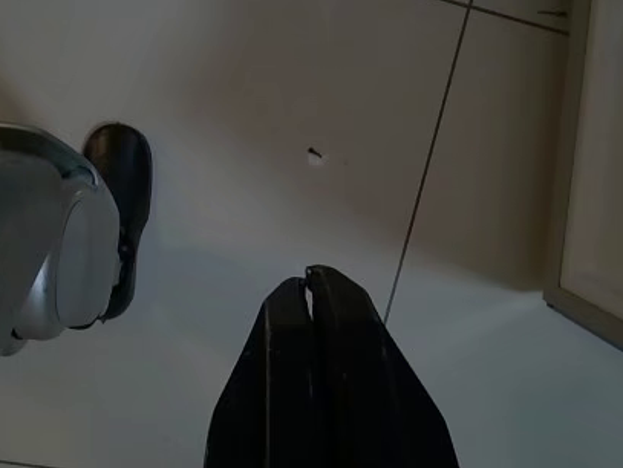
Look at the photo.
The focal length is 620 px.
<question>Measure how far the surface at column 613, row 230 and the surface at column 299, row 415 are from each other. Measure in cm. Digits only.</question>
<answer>60.4</answer>
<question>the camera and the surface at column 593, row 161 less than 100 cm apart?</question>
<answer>yes</answer>
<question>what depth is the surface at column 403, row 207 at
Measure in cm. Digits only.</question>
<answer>69.3</answer>
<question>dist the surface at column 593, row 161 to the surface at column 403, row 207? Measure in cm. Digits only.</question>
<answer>19.1</answer>
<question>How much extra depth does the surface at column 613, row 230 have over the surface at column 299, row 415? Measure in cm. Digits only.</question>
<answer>53.3</answer>
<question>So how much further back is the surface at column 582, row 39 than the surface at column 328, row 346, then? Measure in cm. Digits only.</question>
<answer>53.5</answer>
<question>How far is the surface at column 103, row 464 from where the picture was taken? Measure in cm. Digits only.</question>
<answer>68.7</answer>
